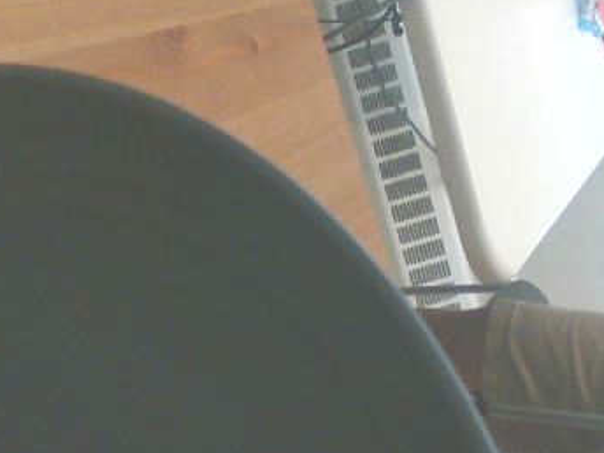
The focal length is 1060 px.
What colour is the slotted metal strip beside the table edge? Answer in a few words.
Light grey or white
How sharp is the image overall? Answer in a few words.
Slightly soft and grainy
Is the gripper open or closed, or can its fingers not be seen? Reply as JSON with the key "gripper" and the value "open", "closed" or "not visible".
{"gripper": "not visible"}
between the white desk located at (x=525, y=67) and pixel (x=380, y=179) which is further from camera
pixel (x=380, y=179)
